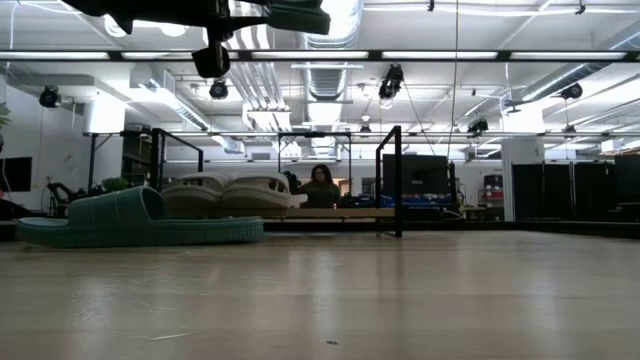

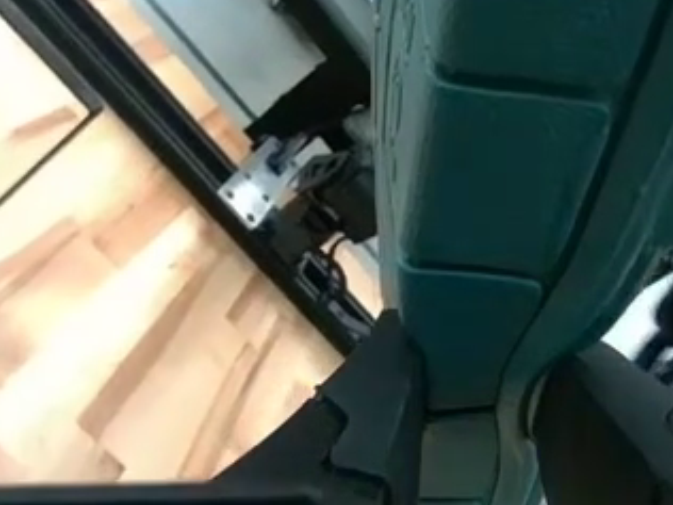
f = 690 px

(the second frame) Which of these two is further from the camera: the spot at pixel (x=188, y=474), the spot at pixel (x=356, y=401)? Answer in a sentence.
I think the spot at pixel (x=188, y=474).
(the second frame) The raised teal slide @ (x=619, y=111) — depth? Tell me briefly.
Looks like 70 mm.
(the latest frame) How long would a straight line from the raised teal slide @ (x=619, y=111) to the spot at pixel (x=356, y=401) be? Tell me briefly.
Estimated: 42 mm.
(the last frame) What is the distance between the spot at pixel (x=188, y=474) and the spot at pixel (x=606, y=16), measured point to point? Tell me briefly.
Close to 529 mm.
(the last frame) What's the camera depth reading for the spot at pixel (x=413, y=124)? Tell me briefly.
79 mm or so.
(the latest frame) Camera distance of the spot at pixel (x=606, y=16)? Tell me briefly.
64 mm, roughly.
